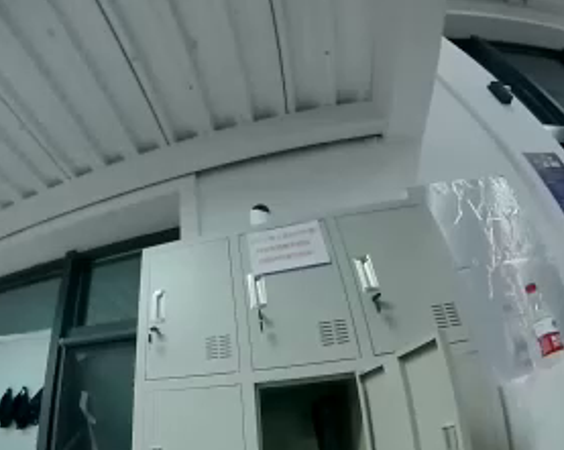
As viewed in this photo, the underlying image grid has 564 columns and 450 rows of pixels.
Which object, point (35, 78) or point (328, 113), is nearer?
point (35, 78)

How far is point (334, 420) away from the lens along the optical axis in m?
0.836

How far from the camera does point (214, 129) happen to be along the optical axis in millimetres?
2032

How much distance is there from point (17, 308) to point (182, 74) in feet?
6.997

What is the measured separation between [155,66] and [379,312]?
5.408 ft

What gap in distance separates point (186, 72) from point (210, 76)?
0.465 ft

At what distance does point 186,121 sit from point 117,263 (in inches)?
42.57

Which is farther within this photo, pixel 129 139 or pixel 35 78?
pixel 129 139

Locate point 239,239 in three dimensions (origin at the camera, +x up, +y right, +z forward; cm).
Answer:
(-4.3, -13.2, 99.0)

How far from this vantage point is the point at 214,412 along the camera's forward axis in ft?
2.132

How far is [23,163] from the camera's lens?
5.486ft

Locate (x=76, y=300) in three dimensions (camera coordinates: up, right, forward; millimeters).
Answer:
(-474, -1395, 1752)

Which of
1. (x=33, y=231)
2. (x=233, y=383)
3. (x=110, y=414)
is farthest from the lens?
(x=33, y=231)

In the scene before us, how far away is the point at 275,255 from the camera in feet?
3.093

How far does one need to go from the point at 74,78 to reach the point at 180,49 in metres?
0.609

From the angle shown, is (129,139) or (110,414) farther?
(129,139)

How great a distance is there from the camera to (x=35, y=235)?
1.751 metres

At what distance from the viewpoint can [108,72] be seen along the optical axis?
5.029 feet

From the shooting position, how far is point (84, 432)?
121.2 cm

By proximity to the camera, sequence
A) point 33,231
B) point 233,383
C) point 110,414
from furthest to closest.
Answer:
point 33,231
point 110,414
point 233,383

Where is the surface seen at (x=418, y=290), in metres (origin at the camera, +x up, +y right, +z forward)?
(-0.160, 0.376, 0.859)

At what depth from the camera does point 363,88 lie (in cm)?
207.7

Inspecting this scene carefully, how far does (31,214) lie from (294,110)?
197.4 cm
